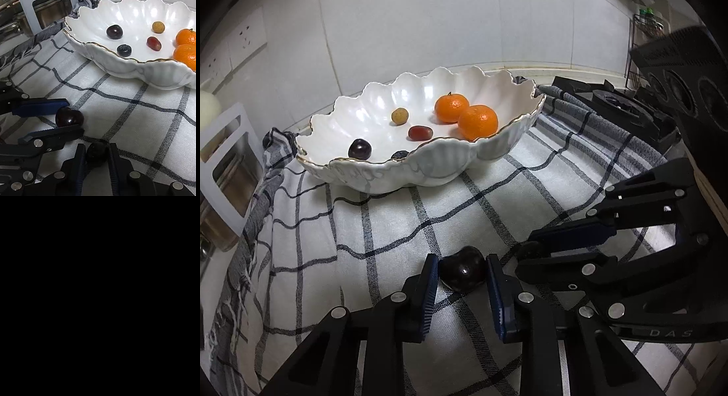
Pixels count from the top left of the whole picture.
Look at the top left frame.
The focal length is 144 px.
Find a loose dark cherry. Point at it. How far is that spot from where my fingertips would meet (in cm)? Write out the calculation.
Where the fingertips would meet: at (97, 148), depth ≈ 12.9 cm
Loose dark cherry: at (69, 118), depth ≈ 13.5 cm
Forward = object depth - fingertip depth = 13.5 - 12.9 = 0.6 cm
Right of the fingertips ≈ -2.7 cm
Down from the fingertips ≈ -2.7 cm
Straight-line distance = √(forward² + right² + down²) = √(0.6² + (-2.7)² + (-2.7)²) = 3.9 cm
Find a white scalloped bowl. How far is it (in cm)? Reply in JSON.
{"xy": [152, 74], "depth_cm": 11.0}
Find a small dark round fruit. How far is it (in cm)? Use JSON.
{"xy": [96, 154], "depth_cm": 11.4}
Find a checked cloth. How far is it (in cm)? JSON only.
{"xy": [164, 123], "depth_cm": 13.4}
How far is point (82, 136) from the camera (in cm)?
14.4
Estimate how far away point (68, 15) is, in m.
0.368
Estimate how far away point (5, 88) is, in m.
0.126
